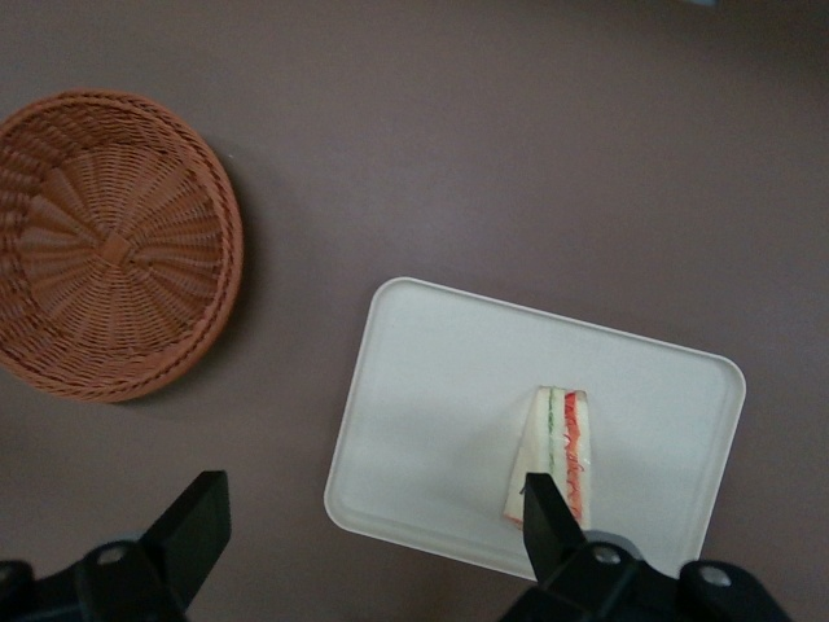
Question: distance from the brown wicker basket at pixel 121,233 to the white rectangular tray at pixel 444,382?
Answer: 14.2 in.

